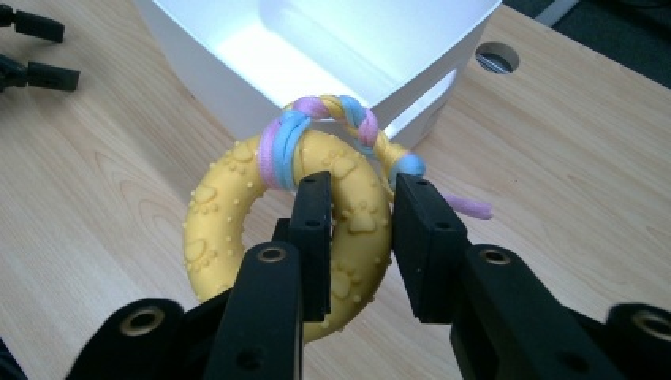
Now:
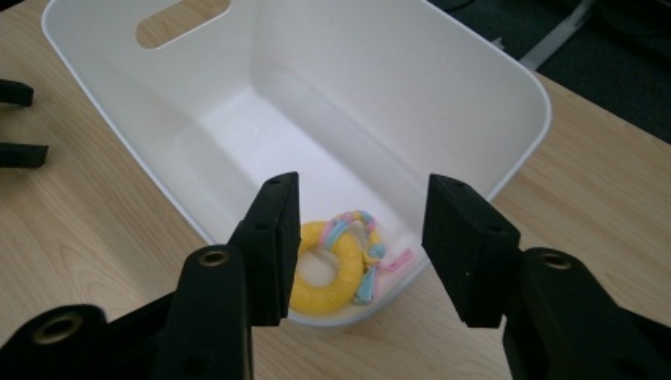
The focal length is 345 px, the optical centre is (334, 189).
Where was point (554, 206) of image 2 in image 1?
[526, 122]
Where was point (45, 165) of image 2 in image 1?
[77, 90]
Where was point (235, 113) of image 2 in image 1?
[242, 46]
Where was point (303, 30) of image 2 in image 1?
out of view
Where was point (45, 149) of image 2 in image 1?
[77, 73]
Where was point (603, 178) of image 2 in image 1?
[572, 99]
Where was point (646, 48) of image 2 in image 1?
[648, 18]
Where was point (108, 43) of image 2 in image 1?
out of view
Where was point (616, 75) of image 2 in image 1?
[616, 45]
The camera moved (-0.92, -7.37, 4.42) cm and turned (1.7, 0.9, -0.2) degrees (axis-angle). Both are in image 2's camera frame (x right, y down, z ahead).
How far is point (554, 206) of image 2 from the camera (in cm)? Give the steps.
Match in image 1: (526, 122)
Lens distortion: small
Corrected for the turn = (526, 122) rotated by (-1.7, -0.9, 0.2) degrees = (518, 134)
Shift in y = 134 − 206 = -72 px
Pixels from centre = 134 − 189 = -55 px
Depth = (focal length × move down − pixels from centre × move ahead) / shift = (345 × (-7.37) − (-55) × 4.42) / (-72) = (-2542.65 − (-243.1)) / (-72) = -2299.55 / (-72) = 31.9 cm
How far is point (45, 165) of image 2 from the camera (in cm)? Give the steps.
Match in image 1: (77, 90)
Lens distortion: small
Corrected for the turn = (77, 90) rotated by (-1.7, -0.9, 0.2) degrees = (71, 99)
Shift in y = 99 − 165 = -66 px
Pixels from centre = 99 − 189 = -90 px
Depth = (focal length × move down − pixels from centre × move ahead) / shift = (345 × (-7.37) − (-90) × 4.42) / (-66) = (-2542.65 − (-397.8)) / (-66) = -2144.85 / (-66) = 32.5 cm
